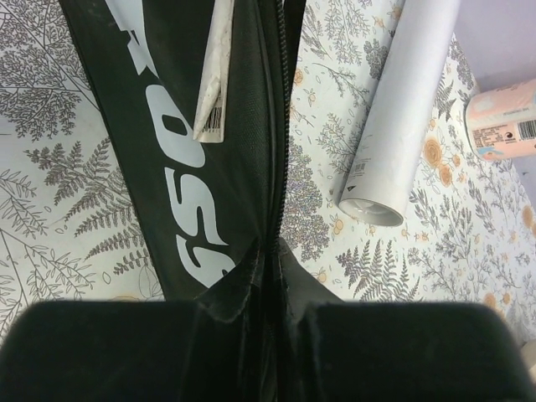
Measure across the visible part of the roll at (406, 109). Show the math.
Real size: about 6.2 cm
Edge pixels: (373, 100), (429, 115)
Size in the image = sqrt((429 - 373)^2 + (115 - 100)^2) = 58 px
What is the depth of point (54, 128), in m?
0.23
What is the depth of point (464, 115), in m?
0.50
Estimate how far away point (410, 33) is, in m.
0.36
